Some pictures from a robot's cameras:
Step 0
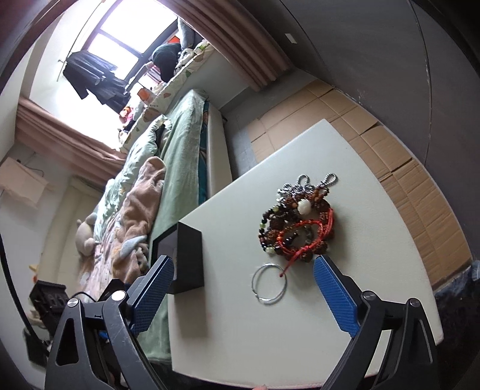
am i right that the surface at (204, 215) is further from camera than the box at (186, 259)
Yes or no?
Yes
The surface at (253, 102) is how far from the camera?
1.426 meters
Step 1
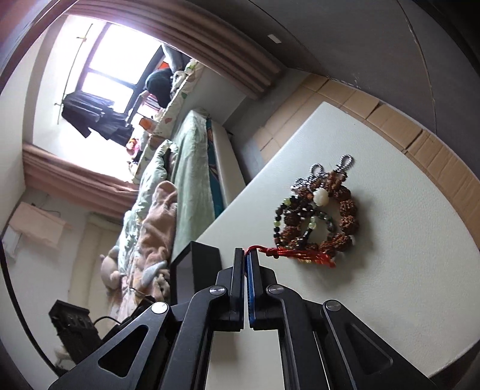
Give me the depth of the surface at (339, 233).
0.157 meters
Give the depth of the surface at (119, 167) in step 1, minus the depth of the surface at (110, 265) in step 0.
1.455 meters
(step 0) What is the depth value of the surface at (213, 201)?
0.385 meters
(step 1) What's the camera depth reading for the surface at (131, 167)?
2.032 meters
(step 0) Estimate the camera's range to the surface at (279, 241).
0.208 meters
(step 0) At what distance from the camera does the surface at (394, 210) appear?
0.153 meters
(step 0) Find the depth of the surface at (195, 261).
0.315 meters
